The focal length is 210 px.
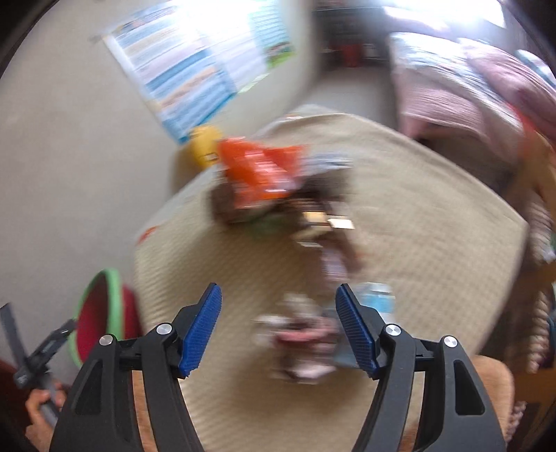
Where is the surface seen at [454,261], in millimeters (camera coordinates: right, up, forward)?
(204, -31, 185)

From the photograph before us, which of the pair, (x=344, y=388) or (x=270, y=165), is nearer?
(x=344, y=388)

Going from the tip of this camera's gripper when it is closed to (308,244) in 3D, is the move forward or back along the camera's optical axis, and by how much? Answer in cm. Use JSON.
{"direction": "forward", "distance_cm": 8.4}

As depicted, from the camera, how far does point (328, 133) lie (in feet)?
1.185

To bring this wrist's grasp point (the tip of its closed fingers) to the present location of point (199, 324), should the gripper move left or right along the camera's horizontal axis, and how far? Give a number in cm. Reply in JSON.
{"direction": "left", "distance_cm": 3.5}

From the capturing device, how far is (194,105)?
0.668 metres

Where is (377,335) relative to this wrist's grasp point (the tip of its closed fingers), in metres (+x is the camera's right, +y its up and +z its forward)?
(0.038, -0.003, -0.058)

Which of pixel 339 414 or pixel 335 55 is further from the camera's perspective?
pixel 335 55

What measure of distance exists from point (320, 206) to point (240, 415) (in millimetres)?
258

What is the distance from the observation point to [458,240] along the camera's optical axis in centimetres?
19.3

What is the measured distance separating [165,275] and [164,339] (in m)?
0.282

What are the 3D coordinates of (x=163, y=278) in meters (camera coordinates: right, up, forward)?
(-0.186, -0.070, 0.305)

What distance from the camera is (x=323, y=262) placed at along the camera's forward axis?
213mm

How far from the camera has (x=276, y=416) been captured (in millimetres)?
164

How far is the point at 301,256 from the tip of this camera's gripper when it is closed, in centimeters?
12.9

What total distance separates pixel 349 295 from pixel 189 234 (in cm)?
30.5

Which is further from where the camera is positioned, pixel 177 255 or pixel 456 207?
pixel 177 255

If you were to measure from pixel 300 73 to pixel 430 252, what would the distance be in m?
1.622

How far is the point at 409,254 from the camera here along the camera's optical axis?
21.2 cm

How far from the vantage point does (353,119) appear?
0.365 metres

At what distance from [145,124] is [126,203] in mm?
265

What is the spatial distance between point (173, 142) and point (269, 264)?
0.647 metres

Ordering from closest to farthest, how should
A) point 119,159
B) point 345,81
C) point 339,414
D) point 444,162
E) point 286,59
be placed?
point 339,414 < point 444,162 < point 119,159 < point 286,59 < point 345,81

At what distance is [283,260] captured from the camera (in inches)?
10.23

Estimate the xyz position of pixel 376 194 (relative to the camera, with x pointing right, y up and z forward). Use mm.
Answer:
(133, 55, 266)

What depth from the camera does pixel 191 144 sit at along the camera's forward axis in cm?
66.6

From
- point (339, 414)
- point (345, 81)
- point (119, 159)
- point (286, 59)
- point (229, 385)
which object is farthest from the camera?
point (345, 81)
